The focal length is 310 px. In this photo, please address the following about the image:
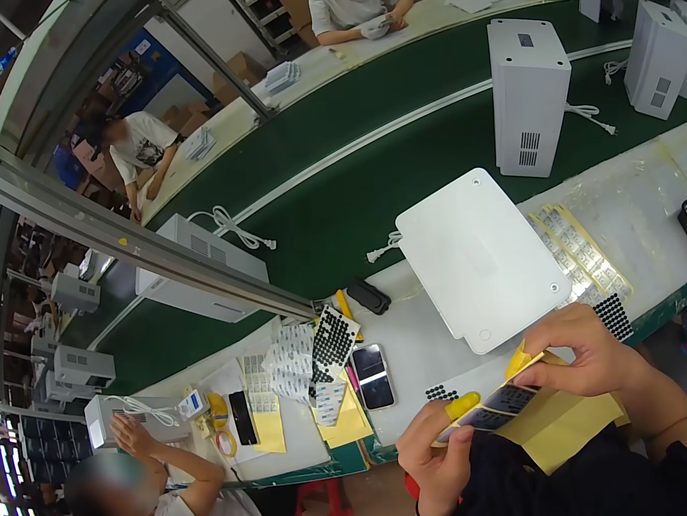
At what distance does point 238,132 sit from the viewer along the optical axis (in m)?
1.270

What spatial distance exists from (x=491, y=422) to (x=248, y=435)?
2.498 feet

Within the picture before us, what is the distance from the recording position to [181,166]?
53.83 inches

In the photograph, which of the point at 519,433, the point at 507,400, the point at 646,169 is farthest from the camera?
the point at 646,169

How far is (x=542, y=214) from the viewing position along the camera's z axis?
61.3cm

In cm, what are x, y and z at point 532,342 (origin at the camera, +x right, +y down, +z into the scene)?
(12.5, 5.6, 17.4)

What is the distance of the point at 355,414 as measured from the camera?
65.8cm

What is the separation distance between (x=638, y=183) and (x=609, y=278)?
0.290 metres

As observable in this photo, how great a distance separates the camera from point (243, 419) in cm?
76.5

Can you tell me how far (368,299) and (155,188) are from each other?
1.391 meters

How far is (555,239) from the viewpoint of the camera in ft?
1.915

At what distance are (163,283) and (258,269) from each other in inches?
12.30

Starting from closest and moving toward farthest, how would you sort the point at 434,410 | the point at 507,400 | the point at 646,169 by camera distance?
the point at 507,400, the point at 434,410, the point at 646,169

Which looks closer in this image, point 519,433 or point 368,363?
point 519,433

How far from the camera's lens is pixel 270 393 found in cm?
76.0

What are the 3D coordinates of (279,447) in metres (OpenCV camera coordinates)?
(-0.184, 0.493, 0.703)

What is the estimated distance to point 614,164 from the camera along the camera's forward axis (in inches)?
21.64

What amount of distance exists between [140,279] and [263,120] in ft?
2.778

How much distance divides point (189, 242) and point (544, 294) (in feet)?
2.217

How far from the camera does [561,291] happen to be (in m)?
0.274

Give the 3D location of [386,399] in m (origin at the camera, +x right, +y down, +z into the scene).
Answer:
(0.089, 0.313, 0.637)

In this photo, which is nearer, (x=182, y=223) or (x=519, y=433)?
(x=519, y=433)

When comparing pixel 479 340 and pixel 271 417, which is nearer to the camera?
pixel 479 340
